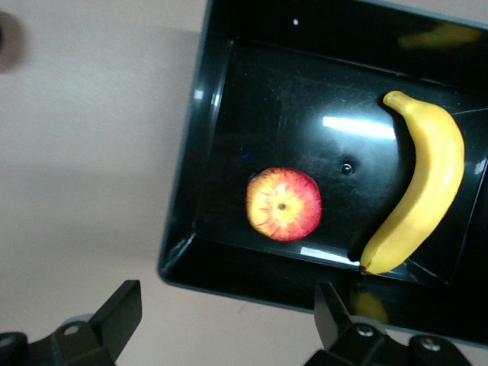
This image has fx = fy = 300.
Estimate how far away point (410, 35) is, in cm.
23.9
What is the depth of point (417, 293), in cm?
31.0
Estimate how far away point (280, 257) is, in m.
0.328
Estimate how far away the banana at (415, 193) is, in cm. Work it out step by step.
True span ≈ 15.6 cm
Opposite edges: (406, 259), (428, 103)
Span in the image = √((428 − 406)² + (259 − 103)²) = 158 px
Depth = focal length × true span / span in the image = 300 × 15.6 / 158 = 29.6 cm
